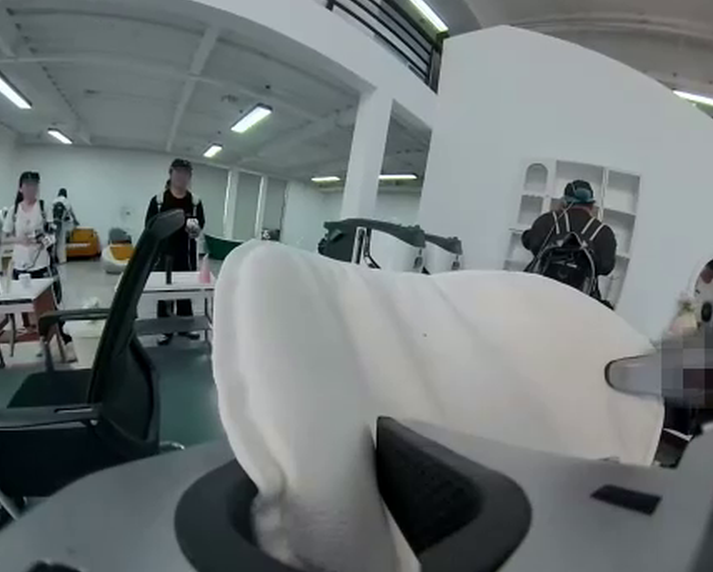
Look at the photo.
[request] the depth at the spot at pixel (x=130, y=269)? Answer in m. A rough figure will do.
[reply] Around 0.30 meters.
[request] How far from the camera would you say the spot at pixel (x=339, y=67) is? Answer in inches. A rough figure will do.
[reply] Around 68 inches.
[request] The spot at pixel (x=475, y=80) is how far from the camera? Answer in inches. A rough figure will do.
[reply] Around 85 inches.
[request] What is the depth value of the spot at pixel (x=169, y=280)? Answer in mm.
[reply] Around 1463 millimeters.
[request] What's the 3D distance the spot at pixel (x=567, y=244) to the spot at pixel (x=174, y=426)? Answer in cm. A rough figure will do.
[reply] Around 215 centimeters.
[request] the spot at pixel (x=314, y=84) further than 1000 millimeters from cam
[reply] Yep.
